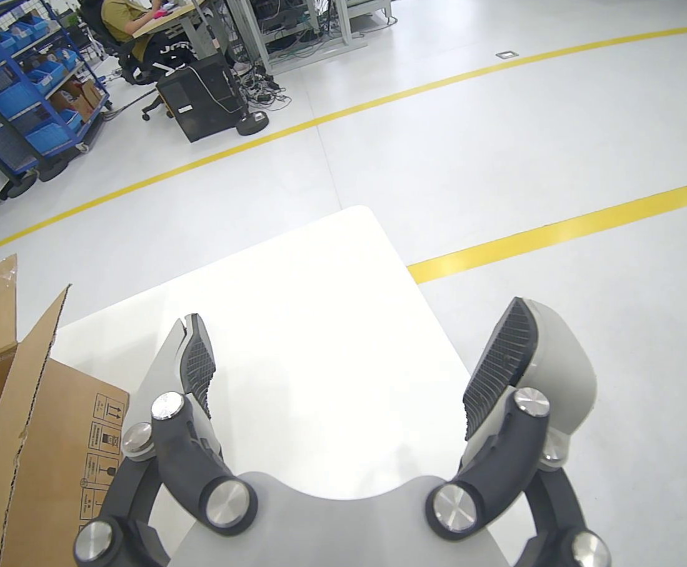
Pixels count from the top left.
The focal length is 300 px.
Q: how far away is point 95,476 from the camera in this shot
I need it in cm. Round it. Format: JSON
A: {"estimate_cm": 32}
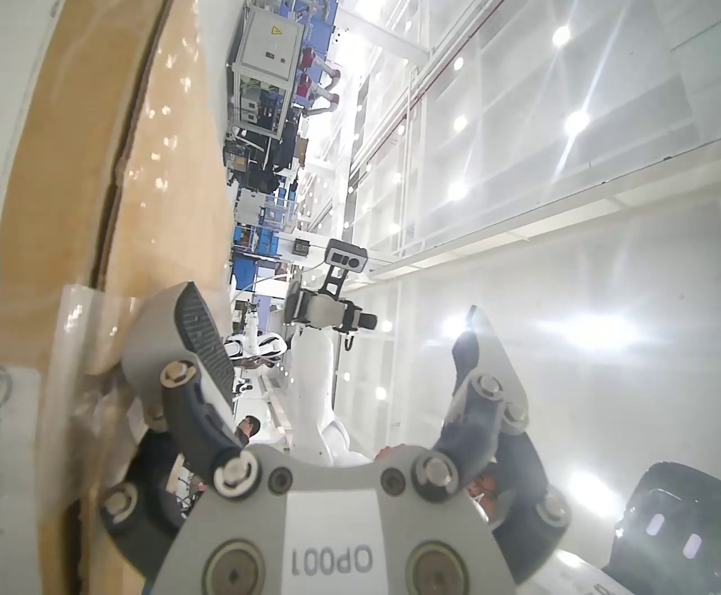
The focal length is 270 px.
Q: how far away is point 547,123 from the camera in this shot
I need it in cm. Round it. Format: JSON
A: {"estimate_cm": 513}
